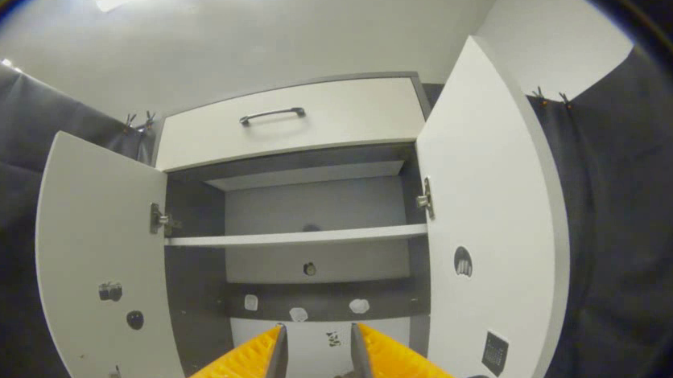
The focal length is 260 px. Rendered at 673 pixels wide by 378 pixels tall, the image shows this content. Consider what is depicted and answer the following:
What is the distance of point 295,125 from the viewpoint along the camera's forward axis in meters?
0.420

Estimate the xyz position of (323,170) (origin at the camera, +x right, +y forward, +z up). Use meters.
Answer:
(-0.028, 0.547, 0.046)

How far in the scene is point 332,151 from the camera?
0.416 meters

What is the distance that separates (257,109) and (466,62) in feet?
1.189

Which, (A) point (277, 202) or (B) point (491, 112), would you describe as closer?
(B) point (491, 112)

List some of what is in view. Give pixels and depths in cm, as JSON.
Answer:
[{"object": "dark handle", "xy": [273, 112], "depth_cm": 41.9}]

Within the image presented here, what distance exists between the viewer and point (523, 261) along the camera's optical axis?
0.439 ft

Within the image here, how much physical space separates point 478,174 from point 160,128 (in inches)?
22.13

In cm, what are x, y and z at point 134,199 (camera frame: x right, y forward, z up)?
(-32.5, 32.7, -0.9)

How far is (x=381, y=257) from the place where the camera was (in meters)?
0.631

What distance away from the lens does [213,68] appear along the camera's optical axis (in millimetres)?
1150

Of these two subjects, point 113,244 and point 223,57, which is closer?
point 113,244

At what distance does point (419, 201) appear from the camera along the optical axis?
0.381m

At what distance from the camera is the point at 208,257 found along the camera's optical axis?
55.8 centimetres

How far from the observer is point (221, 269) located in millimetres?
616

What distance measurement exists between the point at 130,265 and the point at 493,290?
467 millimetres

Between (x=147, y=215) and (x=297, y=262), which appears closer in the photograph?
(x=147, y=215)

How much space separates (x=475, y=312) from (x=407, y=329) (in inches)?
18.26
